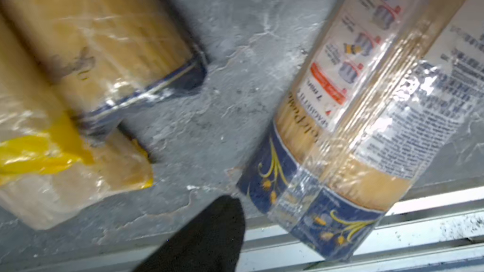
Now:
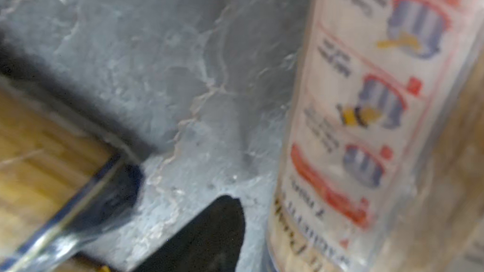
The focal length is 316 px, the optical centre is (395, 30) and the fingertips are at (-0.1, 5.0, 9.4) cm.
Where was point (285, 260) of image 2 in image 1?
[287, 128]
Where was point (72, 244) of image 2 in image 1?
[170, 94]
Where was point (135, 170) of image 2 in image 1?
[203, 67]
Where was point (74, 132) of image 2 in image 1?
[179, 36]
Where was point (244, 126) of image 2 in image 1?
[275, 57]
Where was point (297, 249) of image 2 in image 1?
[298, 119]
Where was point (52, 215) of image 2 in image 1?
[165, 75]
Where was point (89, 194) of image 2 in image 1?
[183, 71]
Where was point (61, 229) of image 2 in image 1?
[168, 84]
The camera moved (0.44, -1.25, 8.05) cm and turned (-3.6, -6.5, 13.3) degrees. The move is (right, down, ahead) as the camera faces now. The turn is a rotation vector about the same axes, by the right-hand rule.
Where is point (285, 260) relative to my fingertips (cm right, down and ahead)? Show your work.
In image 1: (287, 128)
Lens distortion: small
Corrected for the turn = (287, 128) rotated by (3.6, 6.5, -13.3) degrees = (349, 121)
Shift in y = 121 - 260 = -139 px
Pixels from centre = 121 - 30 = 91 px
Depth = (focal length · move down - pixels from centre · move ahead) / shift = (316 · (-1.25) - 91 · 8.05) / (-139) = (-395 - 732.55) / (-139) = -1127.55 / (-139) = 8.1 cm
Right of the camera ≈ -2.8 cm
Down from the camera ≈ 5.5 cm
Offset = (right, down, depth) - fingertips = (-2.8, 5.5, 8.1) - (-0.1, 5.0, 9.4) = (-2.7, 0.5, -1.3) cm
Between the fingers? maybe
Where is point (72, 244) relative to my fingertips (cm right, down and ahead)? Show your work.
In image 1: (170, 94)
Lens distortion: small
Corrected for the turn = (170, 94) rotated by (3.6, 6.5, -13.3) degrees = (239, 112)
Shift in x = 239 - 72 = 167 px
Pixels from centre = 239 - 395 = -156 px
Depth = (focal length · move right - pixels from centre · move ahead) / shift = (316 · 0.44 - (-156) · 8.05) / 167 = (139.04 - (-1255.8)) / 167 = 1394.84 / 167 = 8.4 cm
Right of the camera ≈ -8.6 cm
Down from the camera ≈ 5.3 cm
Offset = (right, down, depth) - fingertips = (-8.6, 5.3, 8.4) - (-0.1, 5.0, 9.4) = (-8.5, 0.3, -1.0) cm
Between the fingers? no
